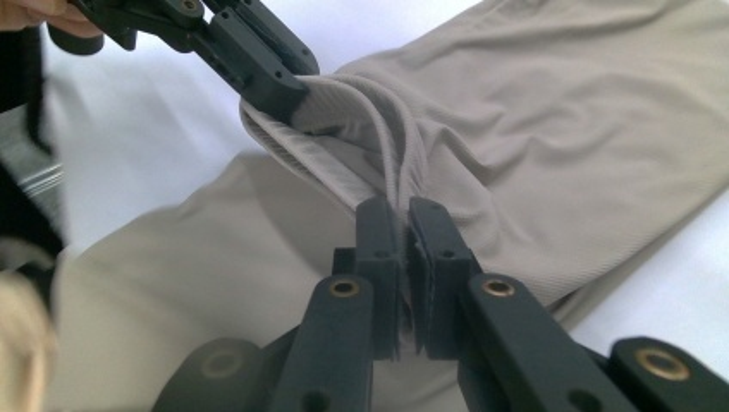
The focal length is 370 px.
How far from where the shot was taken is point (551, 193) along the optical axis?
0.176m

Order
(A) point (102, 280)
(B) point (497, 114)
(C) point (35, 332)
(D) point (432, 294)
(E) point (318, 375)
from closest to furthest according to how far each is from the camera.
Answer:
(E) point (318, 375), (D) point (432, 294), (A) point (102, 280), (B) point (497, 114), (C) point (35, 332)

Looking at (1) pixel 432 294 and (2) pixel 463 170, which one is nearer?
(1) pixel 432 294

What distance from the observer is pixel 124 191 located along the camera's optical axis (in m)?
0.195

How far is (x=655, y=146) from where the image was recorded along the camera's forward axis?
18.5 cm

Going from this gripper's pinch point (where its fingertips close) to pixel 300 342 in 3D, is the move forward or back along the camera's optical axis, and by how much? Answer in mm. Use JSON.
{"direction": "back", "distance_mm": 56}

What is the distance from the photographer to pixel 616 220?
0.163 meters

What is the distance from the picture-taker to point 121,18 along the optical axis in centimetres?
12.9

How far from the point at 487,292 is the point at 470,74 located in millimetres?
187

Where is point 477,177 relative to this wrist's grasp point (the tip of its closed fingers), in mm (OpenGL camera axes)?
(47, 23, -71)

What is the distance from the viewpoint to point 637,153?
0.603 feet

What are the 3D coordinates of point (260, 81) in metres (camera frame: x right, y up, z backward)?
(-0.036, 0.045, -0.132)

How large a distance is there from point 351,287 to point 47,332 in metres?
0.285

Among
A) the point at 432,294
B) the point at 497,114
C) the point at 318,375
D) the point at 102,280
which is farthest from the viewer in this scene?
the point at 497,114

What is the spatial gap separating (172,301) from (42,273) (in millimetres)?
247

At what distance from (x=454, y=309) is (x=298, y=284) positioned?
93 mm

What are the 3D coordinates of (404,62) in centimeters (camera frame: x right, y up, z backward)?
(2.6, 9.0, -23.1)

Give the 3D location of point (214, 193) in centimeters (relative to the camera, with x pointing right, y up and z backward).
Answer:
(-7.5, 0.7, -18.9)

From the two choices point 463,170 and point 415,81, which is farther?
point 415,81

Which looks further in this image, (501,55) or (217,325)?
(501,55)

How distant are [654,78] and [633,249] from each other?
11.9 centimetres

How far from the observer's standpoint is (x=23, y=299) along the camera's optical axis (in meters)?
0.269

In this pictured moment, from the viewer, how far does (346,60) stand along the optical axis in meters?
0.248

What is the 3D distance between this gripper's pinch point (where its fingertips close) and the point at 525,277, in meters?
0.065

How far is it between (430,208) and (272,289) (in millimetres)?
88

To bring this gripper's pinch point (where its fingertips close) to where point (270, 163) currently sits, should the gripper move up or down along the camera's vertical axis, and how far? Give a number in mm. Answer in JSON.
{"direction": "up", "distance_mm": 30}

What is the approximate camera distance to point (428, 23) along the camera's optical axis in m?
0.267
